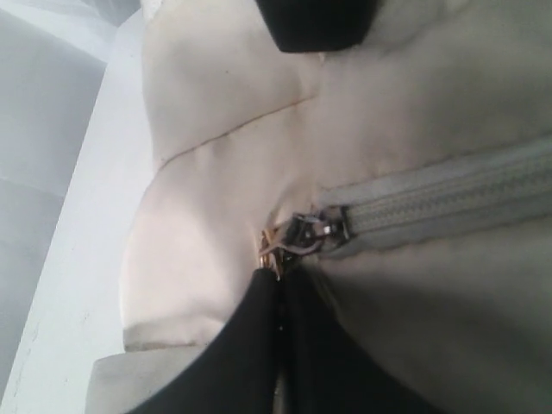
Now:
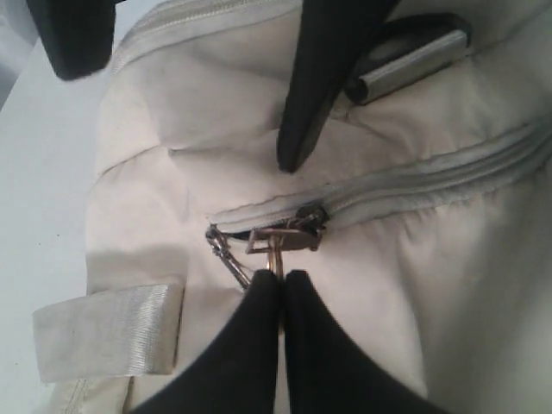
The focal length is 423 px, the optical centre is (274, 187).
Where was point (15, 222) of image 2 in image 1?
[115, 215]
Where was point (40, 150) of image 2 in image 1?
[132, 132]
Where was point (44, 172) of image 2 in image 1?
[138, 154]
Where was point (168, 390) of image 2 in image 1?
on the gripper
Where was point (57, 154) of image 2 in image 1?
[148, 132]
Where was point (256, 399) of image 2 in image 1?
on the gripper
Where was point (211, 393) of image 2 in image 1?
on the gripper
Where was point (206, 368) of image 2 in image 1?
on the gripper
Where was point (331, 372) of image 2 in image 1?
on the gripper
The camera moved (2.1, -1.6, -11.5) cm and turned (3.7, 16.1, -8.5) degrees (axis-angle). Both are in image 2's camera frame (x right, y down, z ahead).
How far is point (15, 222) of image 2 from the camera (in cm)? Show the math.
Same point in image 1: (115, 215)
Lens distortion: small
Without the rotation = (115, 215) rotated by (-3.7, -16.1, 8.5) degrees = (-48, 212)
Shift in x = -48 − 15 = -63 px
Pixels from centre = -48 − 274 = -322 px
Depth = (focal length × move right − pixels from centre × move ahead) / shift = (423 × 2.1 − (-322) × (-11.5)) / (-63) = (888.3 − 3703) / (-63) = -2814.7 / (-63) = 44.7 cm
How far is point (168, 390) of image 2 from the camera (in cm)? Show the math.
Same point in image 1: it moves with the camera, so can't triangulate
Depth by eye ≈ 6.5 cm
